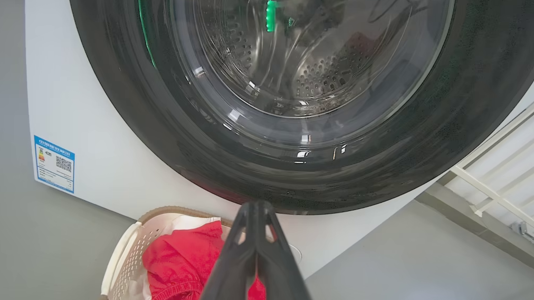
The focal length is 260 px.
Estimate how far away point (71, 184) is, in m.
0.448
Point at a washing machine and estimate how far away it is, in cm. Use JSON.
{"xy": [250, 123], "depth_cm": 35.3}
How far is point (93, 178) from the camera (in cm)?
43.1
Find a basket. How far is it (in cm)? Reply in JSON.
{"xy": [124, 268], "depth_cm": 34.6}
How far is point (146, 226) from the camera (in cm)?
38.9
